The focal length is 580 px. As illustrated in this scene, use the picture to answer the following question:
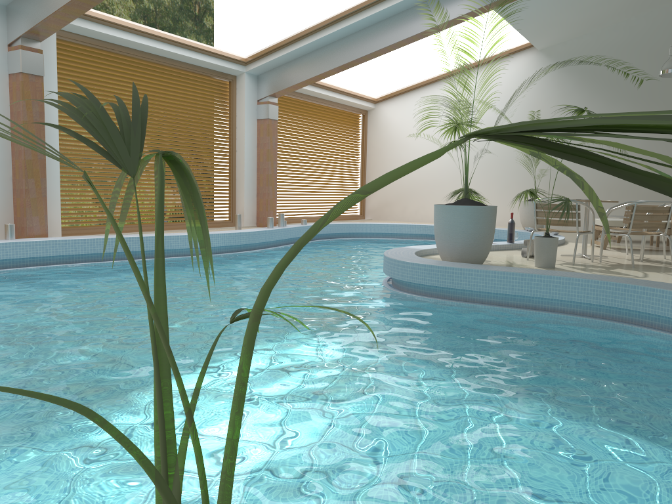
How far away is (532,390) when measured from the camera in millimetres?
3057

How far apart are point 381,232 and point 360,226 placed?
0.50m

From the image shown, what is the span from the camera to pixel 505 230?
38.2ft

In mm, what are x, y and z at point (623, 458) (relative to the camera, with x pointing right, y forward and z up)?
(1126, 2277, -808)

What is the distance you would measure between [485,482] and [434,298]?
11.9 ft

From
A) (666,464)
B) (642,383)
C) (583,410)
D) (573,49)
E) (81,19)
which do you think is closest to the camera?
(666,464)

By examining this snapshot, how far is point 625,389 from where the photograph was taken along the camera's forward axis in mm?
3099

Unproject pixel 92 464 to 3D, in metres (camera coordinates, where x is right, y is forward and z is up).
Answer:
(-0.89, 2.14, -0.78)

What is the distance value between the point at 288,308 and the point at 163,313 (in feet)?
15.5

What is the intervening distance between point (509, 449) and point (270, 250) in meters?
7.83

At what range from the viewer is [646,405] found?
9.42 ft

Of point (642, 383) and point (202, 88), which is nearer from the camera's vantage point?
point (642, 383)

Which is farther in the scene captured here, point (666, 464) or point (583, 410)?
point (583, 410)

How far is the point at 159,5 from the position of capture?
20.5m

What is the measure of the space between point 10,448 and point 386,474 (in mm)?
1446

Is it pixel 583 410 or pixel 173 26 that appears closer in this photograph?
pixel 583 410

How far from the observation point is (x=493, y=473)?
2133 millimetres

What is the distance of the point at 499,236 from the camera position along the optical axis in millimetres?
11773

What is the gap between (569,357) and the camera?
368 cm

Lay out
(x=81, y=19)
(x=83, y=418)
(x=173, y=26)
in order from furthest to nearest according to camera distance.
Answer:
(x=173, y=26) > (x=81, y=19) > (x=83, y=418)

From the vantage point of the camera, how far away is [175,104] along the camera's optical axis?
10.6m

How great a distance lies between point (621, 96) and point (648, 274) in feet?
27.5

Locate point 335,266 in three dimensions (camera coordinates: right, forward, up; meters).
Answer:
(0.00, 8.00, -0.19)
